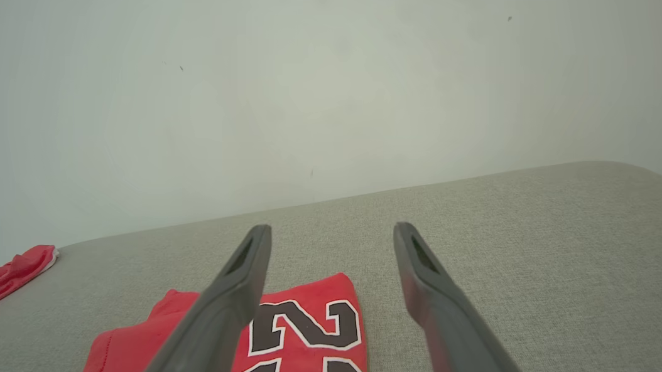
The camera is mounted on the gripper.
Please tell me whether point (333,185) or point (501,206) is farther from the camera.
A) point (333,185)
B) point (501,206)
A) point (333,185)

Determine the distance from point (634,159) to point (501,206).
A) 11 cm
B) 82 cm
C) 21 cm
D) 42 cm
D) 42 cm

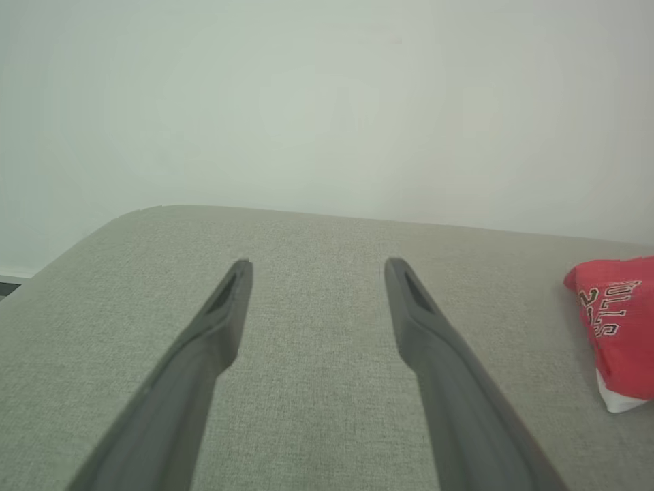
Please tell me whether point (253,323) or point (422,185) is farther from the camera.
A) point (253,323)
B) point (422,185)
B) point (422,185)

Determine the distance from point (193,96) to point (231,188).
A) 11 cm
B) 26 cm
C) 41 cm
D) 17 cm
D) 17 cm

